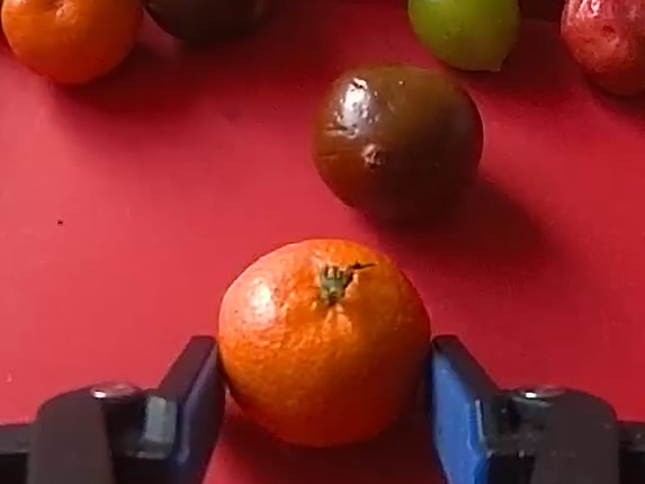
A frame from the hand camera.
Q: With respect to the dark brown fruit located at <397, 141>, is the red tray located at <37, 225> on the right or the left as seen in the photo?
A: left
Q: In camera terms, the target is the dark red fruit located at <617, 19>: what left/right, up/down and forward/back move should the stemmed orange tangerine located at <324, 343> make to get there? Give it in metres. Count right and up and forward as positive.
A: (0.081, 0.069, 0.079)
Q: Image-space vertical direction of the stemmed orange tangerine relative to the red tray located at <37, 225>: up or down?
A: down
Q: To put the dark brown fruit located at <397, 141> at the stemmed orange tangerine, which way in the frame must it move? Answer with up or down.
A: down
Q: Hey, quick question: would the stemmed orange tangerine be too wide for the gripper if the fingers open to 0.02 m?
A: yep
